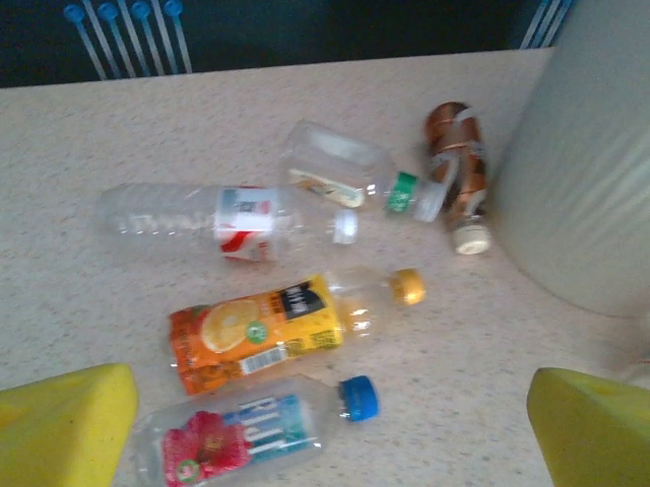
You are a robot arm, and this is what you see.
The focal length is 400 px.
shift to point the fingers at the blue-capped bottle near (244, 434): left: 0.05 m; down: 0.15 m
required lateral move for the orange-labelled bottle near (269, 333): left
depth of the orange-labelled bottle near (269, 333): 0.29 m
the blue-capped bottle near (244, 434) along-axis offset from fingertips: 0.10 m
